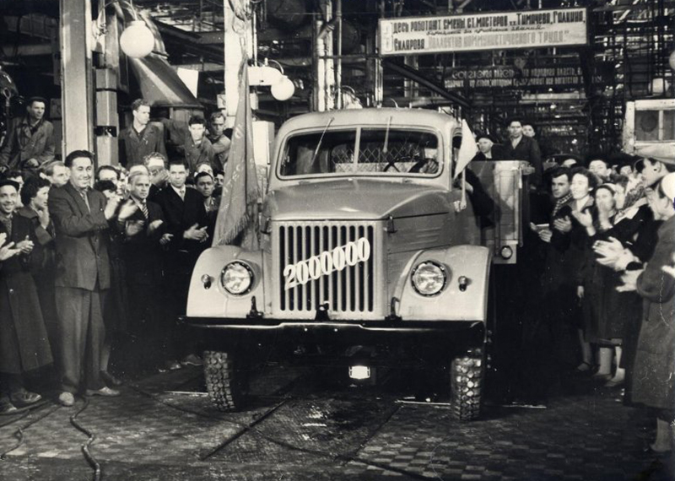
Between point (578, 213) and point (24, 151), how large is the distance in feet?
19.6

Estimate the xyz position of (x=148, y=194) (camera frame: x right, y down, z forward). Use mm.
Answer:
(-1702, -415, 8617)

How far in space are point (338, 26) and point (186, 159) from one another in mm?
4815

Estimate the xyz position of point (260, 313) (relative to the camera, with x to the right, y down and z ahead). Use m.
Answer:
(-0.54, 0.51, 6.70)

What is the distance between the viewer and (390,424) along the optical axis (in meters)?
6.70

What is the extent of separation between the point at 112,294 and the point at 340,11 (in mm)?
8021

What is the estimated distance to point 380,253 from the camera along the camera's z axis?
21.4ft

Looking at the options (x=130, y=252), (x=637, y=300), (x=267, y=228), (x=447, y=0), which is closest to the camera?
(x=637, y=300)

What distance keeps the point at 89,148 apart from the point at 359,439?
17.6 feet

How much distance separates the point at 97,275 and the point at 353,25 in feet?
33.8

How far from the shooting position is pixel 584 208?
8.16 meters

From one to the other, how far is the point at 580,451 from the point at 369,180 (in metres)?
2.69

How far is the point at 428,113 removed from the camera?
26.1ft

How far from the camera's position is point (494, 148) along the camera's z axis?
484 inches

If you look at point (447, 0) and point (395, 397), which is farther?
point (447, 0)

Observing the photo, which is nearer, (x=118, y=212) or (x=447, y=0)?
(x=118, y=212)

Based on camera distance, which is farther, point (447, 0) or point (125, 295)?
point (447, 0)

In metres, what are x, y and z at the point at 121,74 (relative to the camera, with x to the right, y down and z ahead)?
(-2.50, -1.93, 11.09)

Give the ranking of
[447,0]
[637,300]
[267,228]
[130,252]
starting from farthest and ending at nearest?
[447,0] → [130,252] → [267,228] → [637,300]

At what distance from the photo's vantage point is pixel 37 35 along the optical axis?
15.8 m

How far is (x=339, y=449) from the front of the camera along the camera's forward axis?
6078mm

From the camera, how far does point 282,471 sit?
5.61 m

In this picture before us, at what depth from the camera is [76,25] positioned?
1015 centimetres
